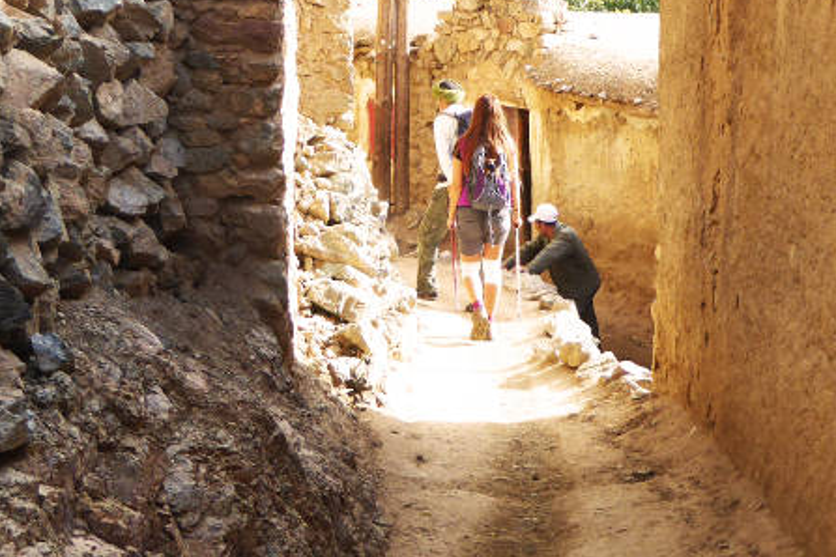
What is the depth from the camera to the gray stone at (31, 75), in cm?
310.5
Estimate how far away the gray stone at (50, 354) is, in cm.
272.9
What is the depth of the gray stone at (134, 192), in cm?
389.4
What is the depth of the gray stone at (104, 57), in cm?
367.4
